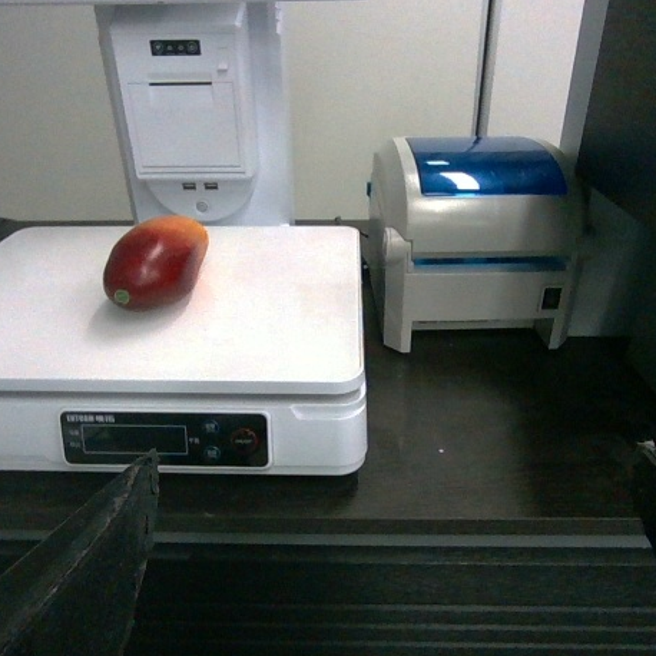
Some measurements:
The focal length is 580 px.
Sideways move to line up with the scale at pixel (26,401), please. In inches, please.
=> left: 8.0
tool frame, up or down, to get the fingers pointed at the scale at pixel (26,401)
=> down
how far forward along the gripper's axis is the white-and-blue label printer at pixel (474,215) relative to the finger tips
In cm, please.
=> 39.4
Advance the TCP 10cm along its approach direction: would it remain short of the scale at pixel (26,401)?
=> Yes
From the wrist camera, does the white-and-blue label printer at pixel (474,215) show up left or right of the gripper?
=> right
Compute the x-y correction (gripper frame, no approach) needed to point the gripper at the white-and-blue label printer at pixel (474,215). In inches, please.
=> right: 4.0, down: 3.1
